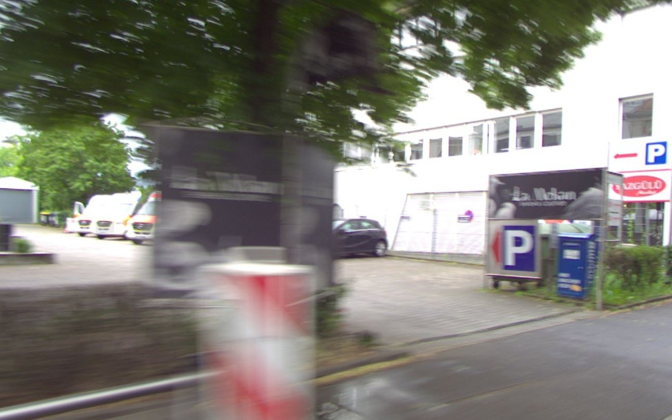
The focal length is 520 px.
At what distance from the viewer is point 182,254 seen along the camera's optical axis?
15.1 ft

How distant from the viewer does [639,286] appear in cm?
1045

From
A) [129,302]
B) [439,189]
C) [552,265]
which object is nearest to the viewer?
[129,302]

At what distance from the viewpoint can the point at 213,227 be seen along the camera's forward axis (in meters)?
4.62

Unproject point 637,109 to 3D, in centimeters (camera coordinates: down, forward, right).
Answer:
(-420, 2317, 1314)

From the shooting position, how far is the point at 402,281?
41.1ft

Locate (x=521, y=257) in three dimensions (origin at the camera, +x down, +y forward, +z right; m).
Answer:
(0.96, 10.98, 3.89)

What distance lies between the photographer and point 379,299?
381 inches

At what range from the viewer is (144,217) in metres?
4.46

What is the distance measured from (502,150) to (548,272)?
18.2m

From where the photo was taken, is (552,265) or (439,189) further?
(439,189)

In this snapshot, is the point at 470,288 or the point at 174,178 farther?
the point at 470,288

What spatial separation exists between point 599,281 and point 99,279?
31.2 ft

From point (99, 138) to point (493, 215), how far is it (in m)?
8.15

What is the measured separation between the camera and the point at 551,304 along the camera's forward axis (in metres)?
9.76

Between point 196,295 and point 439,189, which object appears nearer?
point 196,295

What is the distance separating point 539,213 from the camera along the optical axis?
1064cm

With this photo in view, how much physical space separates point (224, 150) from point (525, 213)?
7.97 metres

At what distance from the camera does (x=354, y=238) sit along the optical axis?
60.4 feet

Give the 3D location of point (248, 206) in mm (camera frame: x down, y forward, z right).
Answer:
(-27, 4639, -785)

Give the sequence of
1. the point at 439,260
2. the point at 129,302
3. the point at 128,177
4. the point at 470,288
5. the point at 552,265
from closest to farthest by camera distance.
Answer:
the point at 129,302 < the point at 128,177 < the point at 552,265 < the point at 470,288 < the point at 439,260

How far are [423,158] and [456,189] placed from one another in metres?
2.87

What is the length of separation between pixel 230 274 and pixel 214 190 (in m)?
0.75
